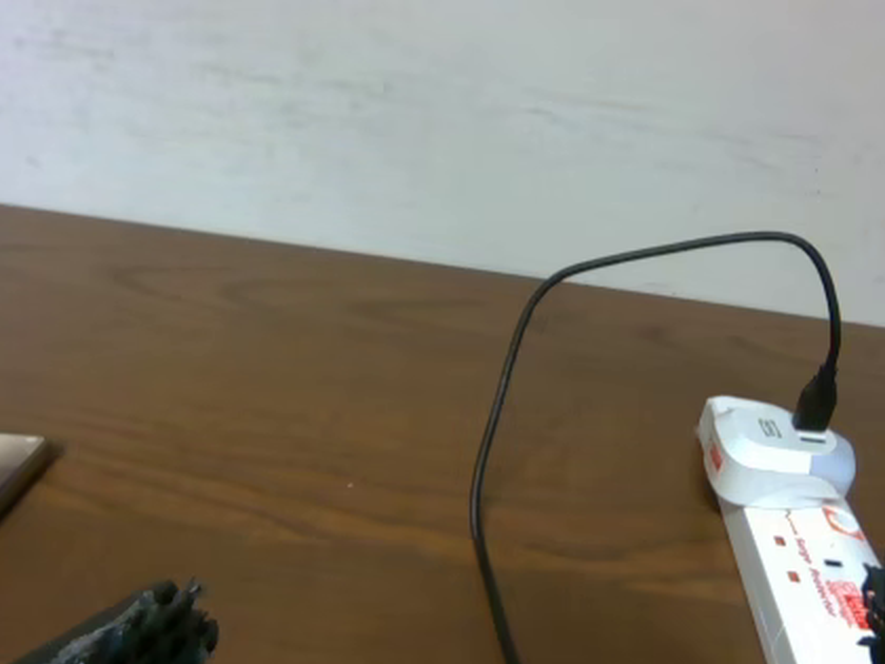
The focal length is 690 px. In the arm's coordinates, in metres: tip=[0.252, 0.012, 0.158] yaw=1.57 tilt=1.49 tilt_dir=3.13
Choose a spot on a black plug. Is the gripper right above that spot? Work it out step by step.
Black plug: at (818, 397)
Where the gripper would land: below the picture
Gap right in the picture: about 0.163 m
Gap up in the picture: about 0.229 m
Picture right, in the arm's axes = (cos(yaw), sin(yaw)) = (cos(1.57), sin(1.57)) = (0.001, 1.000)
Picture up, in the arm's axes = (-sin(yaw), cos(yaw)) = (-1.000, 0.001)
Move = gap right * picture right + gap up * picture up = 0.163 * (0.001, 1.000) + 0.229 * (-1.000, 0.001) = (-0.229, 0.163) m
Target = tip + move = (0.252, 0.012) + (-0.229, 0.163) = (0.023, 0.175) m
Distance to move = sqrt((-0.229)^2 + 0.163^2) = 0.281 m
Lined up (within 0.02 m)? 0.281 >= 0.02, so no
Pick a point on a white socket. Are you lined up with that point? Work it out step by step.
White socket: at (803, 580)
Where the gripper would land: below the picture
Gap right in the picture: about 0.147 m
Gap up in the picture: about 0.156 m
Picture right, in the arm's axes = (cos(yaw), sin(yaw)) = (cos(1.57), sin(1.57)) = (0.001, 1.000)
Picture up, in the arm's axes = (-sin(yaw), cos(yaw)) = (-1.000, 0.001)
Move = gap right * picture right + gap up * picture up = 0.147 * (0.001, 1.000) + 0.156 * (-1.000, 0.001) = (-0.156, 0.147) m
Target = tip + move = (0.252, 0.012) + (-0.156, 0.147) = (0.096, 0.159) m
Distance to move = sqrt((-0.156)^2 + 0.147^2) = 0.214 m
Lined up (within 0.02 m)? 0.214 >= 0.02, so no
